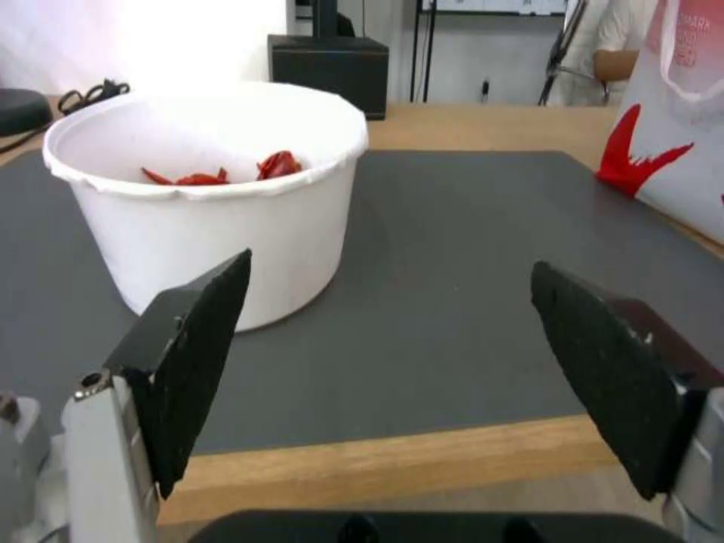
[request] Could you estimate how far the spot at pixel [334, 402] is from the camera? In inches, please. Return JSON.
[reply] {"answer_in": 9.0}
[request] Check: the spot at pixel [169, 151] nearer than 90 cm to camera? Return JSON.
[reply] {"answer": true}
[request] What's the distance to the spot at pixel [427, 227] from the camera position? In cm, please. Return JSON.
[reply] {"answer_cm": 39.2}
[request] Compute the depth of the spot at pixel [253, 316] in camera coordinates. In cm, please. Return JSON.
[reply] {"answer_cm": 26.3}
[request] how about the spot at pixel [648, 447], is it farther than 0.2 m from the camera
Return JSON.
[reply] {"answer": false}
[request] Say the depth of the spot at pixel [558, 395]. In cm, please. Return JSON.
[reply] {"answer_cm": 23.9}
